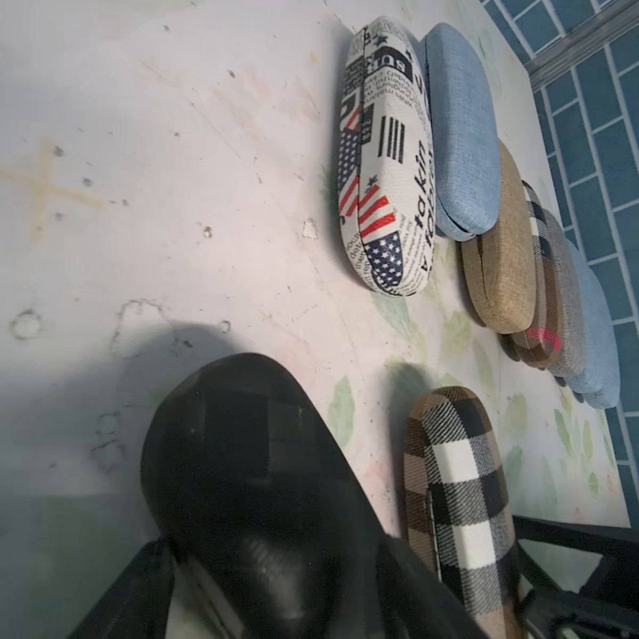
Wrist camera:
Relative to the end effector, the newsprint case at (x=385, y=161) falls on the right.
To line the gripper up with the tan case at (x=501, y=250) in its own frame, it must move 3 centimetres up.
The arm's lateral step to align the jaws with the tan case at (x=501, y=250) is 16 centimetres to the right.
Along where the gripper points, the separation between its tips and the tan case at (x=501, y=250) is 19 centimetres.
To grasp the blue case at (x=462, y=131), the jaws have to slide right.
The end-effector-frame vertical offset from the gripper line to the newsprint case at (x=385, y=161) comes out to 8 centimetres up.
